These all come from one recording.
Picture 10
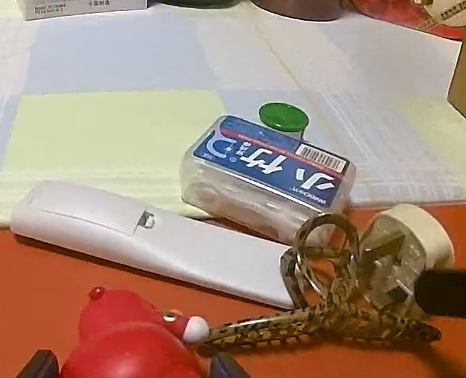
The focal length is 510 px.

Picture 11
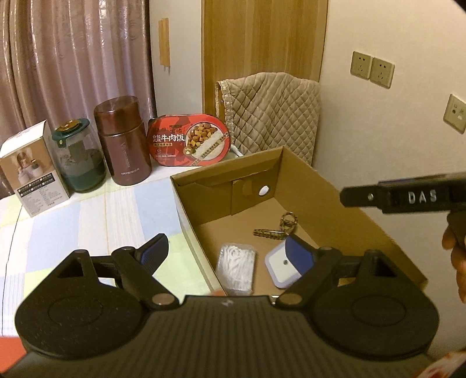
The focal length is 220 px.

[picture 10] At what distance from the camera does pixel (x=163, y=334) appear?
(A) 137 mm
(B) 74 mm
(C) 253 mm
(A) 137 mm
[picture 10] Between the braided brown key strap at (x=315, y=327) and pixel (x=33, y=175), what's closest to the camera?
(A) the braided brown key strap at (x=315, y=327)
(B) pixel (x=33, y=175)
(A) the braided brown key strap at (x=315, y=327)
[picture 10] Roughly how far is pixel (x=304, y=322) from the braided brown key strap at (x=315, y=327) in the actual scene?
12 mm
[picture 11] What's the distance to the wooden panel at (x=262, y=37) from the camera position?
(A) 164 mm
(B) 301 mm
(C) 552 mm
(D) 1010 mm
(C) 552 mm
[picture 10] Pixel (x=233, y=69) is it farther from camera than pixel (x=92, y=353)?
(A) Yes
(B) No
(A) Yes
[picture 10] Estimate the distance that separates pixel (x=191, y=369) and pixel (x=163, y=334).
13 mm
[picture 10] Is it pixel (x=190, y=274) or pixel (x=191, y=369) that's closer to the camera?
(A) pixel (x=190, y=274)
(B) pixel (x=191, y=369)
(B) pixel (x=191, y=369)
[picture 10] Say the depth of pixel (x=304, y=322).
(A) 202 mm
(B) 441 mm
(A) 202 mm
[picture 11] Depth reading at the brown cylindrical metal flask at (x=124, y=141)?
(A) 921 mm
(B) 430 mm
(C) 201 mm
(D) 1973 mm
(B) 430 mm
